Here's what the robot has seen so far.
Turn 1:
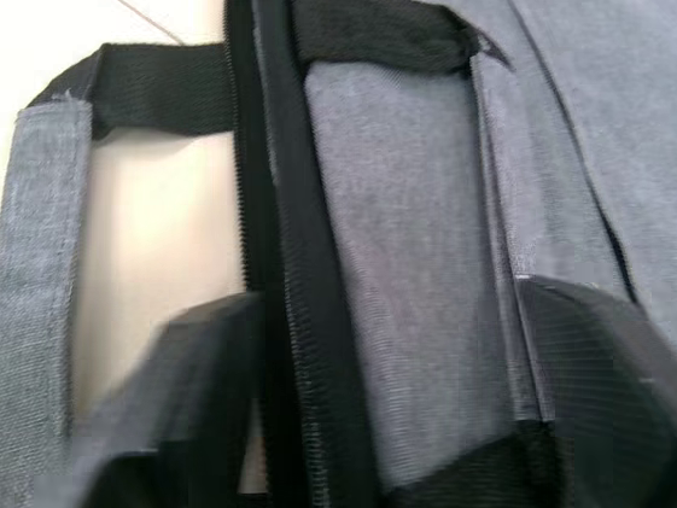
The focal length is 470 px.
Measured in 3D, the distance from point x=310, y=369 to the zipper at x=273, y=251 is 1.1in.
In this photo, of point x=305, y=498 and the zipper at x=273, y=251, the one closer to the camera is point x=305, y=498.
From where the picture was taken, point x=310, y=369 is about 3.4in away.
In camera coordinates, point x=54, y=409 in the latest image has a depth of 3.2in.
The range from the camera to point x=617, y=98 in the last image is 6.5in.
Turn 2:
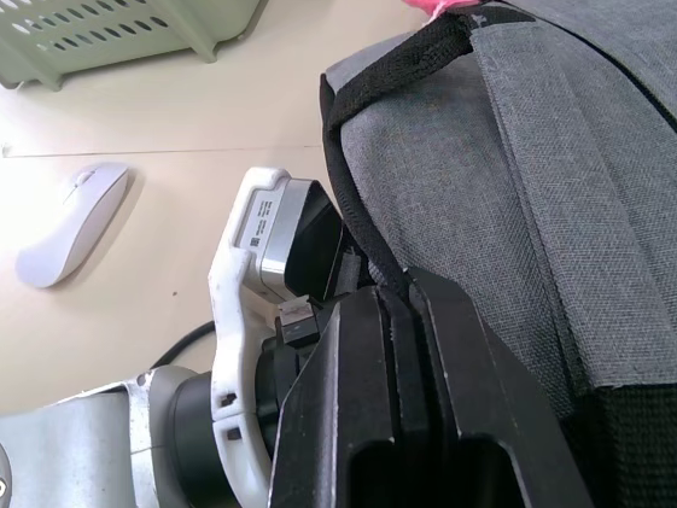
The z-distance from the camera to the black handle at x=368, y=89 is 5.6in.
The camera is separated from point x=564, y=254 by 3.7in.
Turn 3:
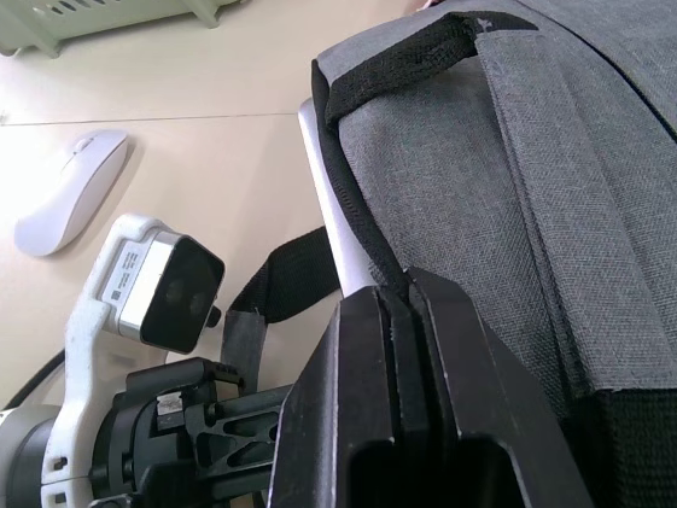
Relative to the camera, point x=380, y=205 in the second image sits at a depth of 4.8in.
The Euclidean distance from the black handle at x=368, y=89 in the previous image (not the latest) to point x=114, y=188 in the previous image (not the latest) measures 10.6in.
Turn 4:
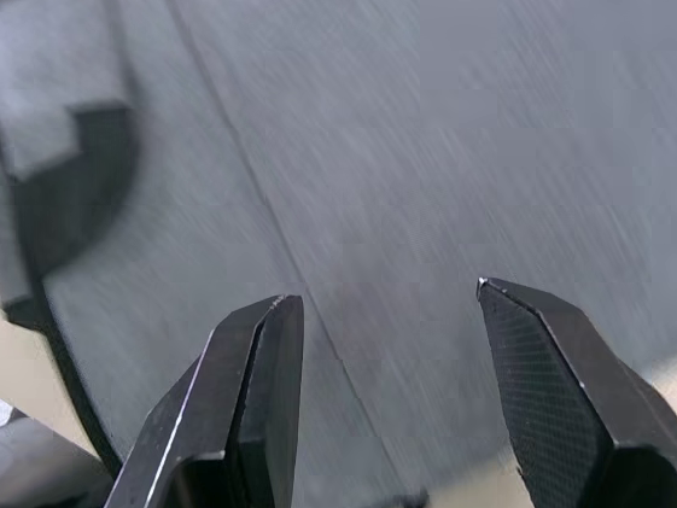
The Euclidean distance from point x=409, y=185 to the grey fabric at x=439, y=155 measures 0.4in.
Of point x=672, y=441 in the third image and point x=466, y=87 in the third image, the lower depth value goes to point x=672, y=441 in the third image.
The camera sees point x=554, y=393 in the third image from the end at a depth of 3.4in.
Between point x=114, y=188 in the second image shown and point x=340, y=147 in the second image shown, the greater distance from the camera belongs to point x=114, y=188 in the second image shown.
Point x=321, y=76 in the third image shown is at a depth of 6.2in.
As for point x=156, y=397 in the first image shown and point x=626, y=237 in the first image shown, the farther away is point x=626, y=237 in the first image shown.
